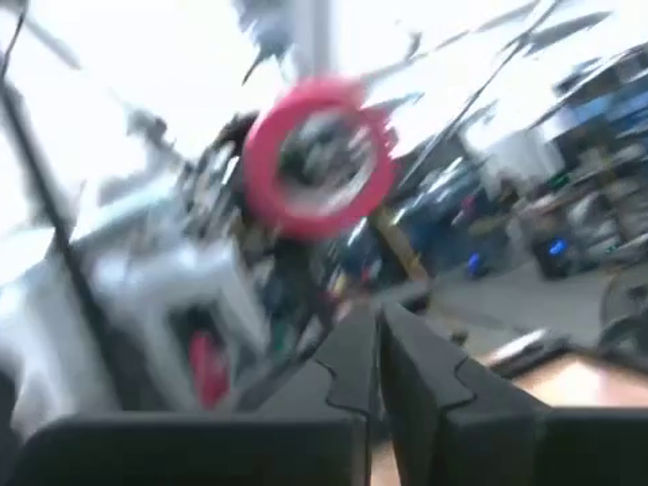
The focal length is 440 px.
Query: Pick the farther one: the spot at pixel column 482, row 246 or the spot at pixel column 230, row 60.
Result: spot at pixel column 482, row 246
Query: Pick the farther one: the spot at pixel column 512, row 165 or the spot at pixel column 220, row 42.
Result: spot at pixel column 512, row 165
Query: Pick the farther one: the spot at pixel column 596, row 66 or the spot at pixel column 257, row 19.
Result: spot at pixel column 596, row 66
